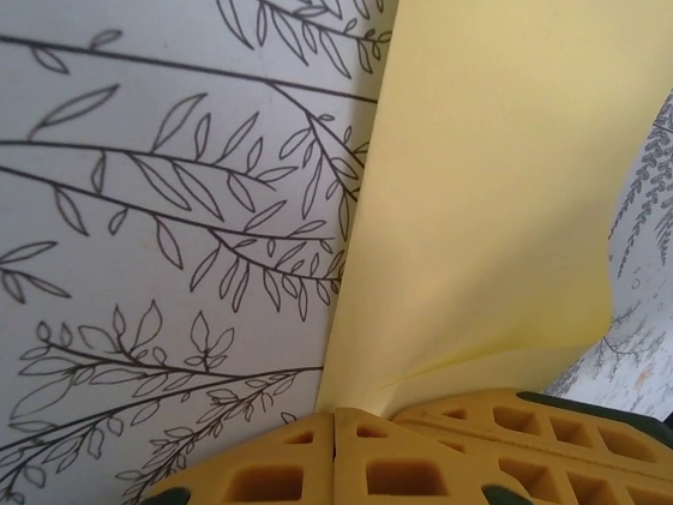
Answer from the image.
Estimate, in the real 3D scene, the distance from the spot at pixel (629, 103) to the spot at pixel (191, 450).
approx. 12.0 cm

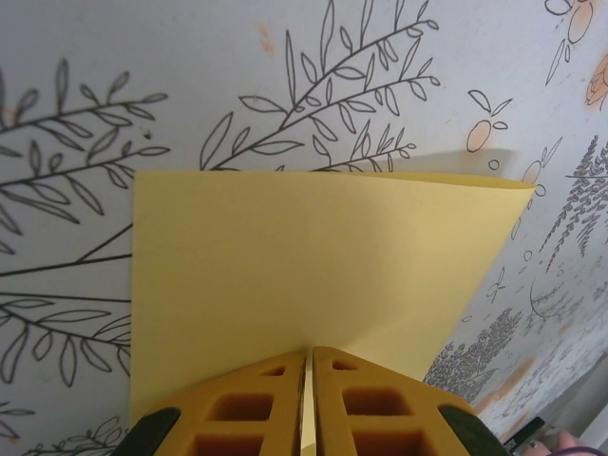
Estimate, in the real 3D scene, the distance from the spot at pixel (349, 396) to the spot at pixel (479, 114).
approx. 6.7 cm

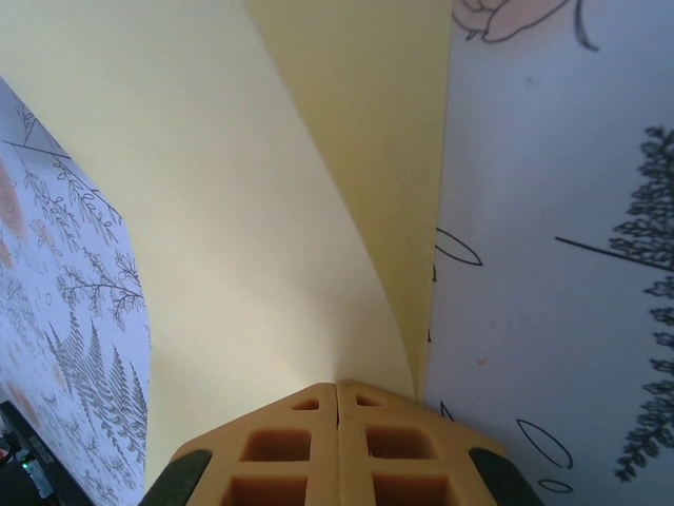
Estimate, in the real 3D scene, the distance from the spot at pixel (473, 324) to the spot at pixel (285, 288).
approx. 4.0 cm

